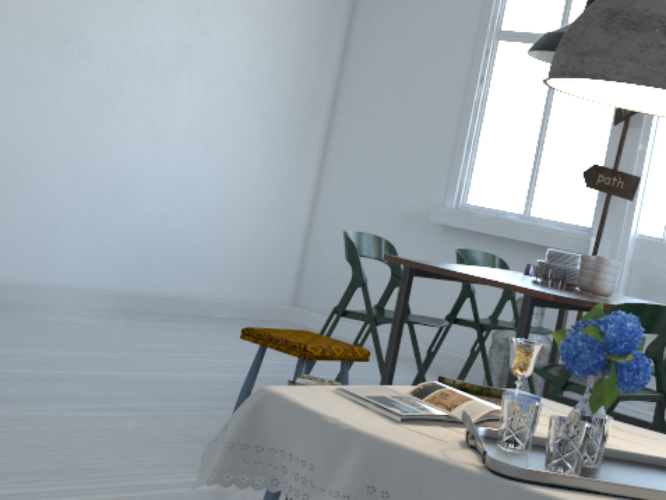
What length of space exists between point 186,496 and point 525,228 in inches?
191

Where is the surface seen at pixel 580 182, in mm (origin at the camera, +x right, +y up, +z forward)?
(1818, 497, 8985)

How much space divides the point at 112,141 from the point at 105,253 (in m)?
0.82

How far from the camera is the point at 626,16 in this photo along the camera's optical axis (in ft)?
9.19

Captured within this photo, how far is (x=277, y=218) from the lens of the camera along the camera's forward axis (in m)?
10.5

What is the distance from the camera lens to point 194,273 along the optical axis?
9924 mm

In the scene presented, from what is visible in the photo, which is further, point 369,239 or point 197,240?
point 197,240

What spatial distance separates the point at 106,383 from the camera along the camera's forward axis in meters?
6.55

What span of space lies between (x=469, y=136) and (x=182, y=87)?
7.37 feet

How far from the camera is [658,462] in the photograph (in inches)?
116

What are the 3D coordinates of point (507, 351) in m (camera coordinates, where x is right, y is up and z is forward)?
(1.19, -0.69, 8.39)

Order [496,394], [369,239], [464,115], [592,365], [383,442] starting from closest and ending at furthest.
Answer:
[383,442]
[592,365]
[496,394]
[369,239]
[464,115]

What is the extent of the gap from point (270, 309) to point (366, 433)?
7.80 meters

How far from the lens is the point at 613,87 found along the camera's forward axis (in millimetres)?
3274

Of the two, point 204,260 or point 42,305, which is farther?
point 204,260

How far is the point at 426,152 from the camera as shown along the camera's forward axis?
992 centimetres

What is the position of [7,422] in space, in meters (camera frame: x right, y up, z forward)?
(-1.34, -0.71, 5.32)

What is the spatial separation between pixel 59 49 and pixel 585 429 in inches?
267

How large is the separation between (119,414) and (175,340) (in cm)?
260

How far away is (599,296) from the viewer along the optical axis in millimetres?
6423

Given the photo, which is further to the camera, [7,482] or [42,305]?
[42,305]

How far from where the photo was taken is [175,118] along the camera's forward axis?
950cm

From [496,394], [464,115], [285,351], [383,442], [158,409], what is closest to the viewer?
[383,442]
